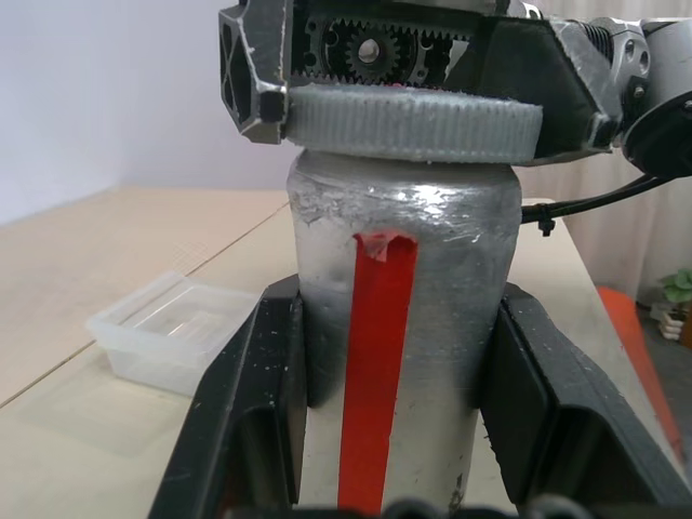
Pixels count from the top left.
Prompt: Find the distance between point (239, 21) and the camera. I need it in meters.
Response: 0.065m from the camera.

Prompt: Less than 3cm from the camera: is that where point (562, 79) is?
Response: No

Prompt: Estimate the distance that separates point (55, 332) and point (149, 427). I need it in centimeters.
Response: It's about 16.2cm.

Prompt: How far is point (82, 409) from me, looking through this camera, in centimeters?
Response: Roughly 25.9cm.

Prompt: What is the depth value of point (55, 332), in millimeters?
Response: Somewhere near 341mm.

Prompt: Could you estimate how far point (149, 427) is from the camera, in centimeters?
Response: The camera is 24.2cm from point (149, 427).

